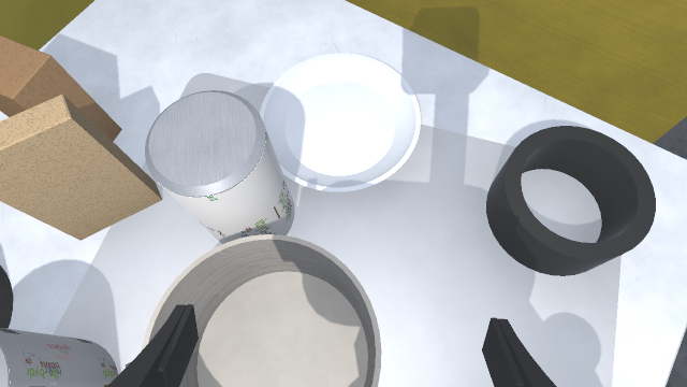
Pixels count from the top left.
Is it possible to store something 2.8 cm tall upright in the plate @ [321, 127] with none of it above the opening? Nope.
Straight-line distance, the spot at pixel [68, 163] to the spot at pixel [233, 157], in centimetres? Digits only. 12.0
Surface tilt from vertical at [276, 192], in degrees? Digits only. 0
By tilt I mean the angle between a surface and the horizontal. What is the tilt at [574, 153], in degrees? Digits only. 90
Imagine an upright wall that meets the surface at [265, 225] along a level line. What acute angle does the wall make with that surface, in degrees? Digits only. 0
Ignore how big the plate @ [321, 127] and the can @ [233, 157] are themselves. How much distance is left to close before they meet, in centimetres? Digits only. 0.4
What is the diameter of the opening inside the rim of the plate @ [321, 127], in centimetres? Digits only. 12.5
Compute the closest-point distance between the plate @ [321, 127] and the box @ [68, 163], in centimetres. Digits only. 9.1
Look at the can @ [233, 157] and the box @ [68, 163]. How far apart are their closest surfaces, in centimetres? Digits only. 4.4
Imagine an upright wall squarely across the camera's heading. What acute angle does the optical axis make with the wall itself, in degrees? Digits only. 23
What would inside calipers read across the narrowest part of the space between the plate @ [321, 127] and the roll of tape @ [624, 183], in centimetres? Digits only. 6.6
